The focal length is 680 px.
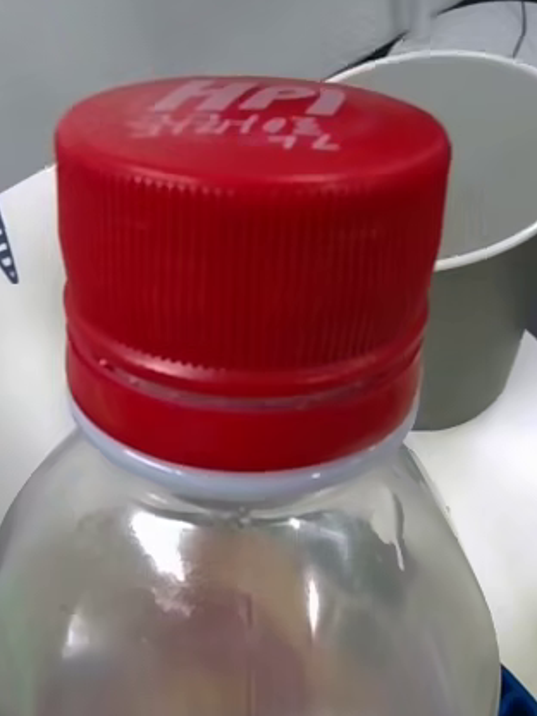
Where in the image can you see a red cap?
(252, 241)

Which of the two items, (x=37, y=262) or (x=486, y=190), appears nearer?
(x=486, y=190)

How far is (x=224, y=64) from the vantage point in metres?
2.00

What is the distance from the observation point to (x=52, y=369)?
72.1cm

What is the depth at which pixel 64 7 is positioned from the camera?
1624mm

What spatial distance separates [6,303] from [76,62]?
1163 mm

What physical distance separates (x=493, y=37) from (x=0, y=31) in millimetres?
1419

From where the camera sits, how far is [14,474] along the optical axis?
0.65 metres

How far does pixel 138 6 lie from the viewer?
5.670 ft

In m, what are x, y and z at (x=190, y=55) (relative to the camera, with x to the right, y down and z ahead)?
(-0.219, -0.835, 1.910)

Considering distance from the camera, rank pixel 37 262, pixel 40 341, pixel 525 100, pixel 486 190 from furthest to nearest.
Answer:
pixel 37 262, pixel 40 341, pixel 486 190, pixel 525 100

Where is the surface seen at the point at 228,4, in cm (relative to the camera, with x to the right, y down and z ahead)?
(-11.1, -95.1, 186.7)

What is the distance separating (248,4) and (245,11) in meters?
0.02

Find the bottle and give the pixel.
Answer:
[255, 672]

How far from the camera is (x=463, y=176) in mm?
557

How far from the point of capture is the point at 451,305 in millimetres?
422

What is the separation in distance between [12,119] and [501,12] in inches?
60.25

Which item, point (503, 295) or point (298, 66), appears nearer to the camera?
point (503, 295)

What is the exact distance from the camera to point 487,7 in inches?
88.21
